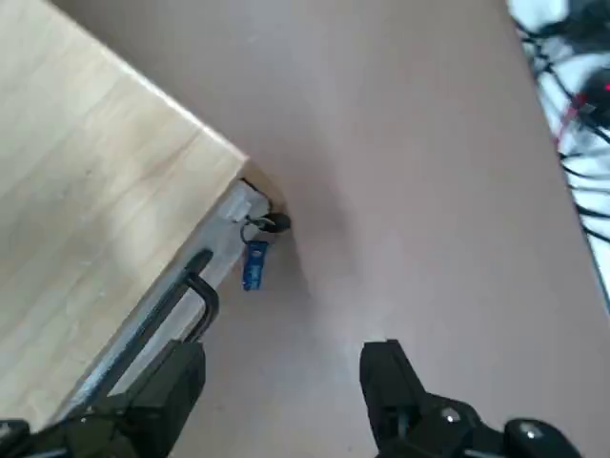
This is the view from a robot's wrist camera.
(1) How much distance separates the camera from the small hook at (x=260, y=225) (centimetres)? Answer in JSON.
Solution: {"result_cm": 30.1}
(2) Estimate depth: the wooden drawer box at (x=87, y=190). Answer in centimetres. Answer in JSON.
Solution: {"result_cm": 21.3}
(3) For this image, is the camera closer to the black drawer handle at (x=208, y=298) or not, when compared with the key at (x=254, y=265)? Answer in JSON.
Solution: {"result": true}
(4) What's the z-distance of point (x=398, y=209) from the camera (centimetres)? Answer in JSON.
Solution: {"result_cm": 41.6}
(5) point (x=170, y=51) or point (x=6, y=299) nearer to camera
Answer in JSON.
Solution: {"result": "point (x=6, y=299)"}
(6) What is the depth value of point (x=294, y=24) (centimetres)? Answer in JSON.
Solution: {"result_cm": 42.9}
(7) Which is closer: point (x=583, y=110), point (x=111, y=113)? Answer in JSON.
Solution: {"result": "point (x=111, y=113)"}
(8) What's the camera depth reading for point (x=78, y=351) (centimetres)? Answer in JSON.
Solution: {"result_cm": 21.0}
